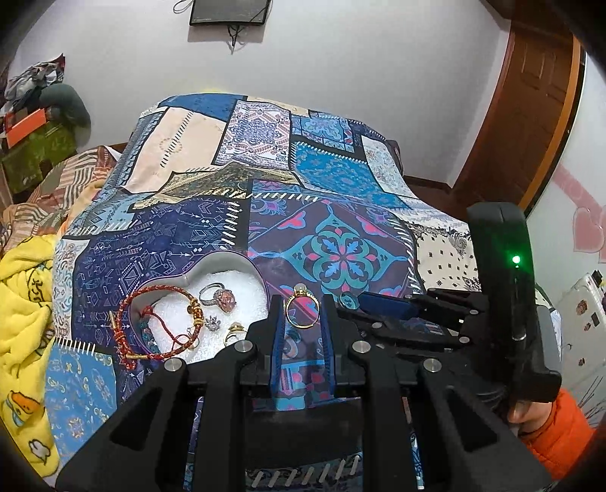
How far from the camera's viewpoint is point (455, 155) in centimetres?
172.6

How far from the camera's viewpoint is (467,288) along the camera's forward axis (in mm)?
245

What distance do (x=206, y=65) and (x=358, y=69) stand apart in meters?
0.892

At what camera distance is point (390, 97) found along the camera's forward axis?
1.269 metres

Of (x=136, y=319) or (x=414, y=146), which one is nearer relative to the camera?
(x=136, y=319)

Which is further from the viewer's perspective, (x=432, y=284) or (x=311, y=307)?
(x=432, y=284)

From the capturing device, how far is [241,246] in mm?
211

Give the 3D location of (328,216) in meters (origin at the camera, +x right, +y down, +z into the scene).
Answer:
(0.028, -0.032, 0.263)

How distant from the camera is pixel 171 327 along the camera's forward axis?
12.9 centimetres

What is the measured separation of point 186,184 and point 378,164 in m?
0.521

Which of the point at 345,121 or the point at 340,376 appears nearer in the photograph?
the point at 340,376

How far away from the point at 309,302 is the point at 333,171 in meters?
0.417

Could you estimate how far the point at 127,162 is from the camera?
1.131 feet

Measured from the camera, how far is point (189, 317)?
136mm

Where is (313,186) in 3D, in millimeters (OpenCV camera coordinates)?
(15, -90, 357)

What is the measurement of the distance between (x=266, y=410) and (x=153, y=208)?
243 mm

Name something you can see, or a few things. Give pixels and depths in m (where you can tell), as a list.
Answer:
- wooden door (530, 113)
- purple heart-shaped box (261, 282): 0.159 m
- patchwork cloth (341, 212): 0.276 m
- yellow blanket (22, 287)
- gold pearl ring (302, 310)
- band ring (349, 301)

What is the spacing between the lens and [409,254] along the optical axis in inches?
10.01
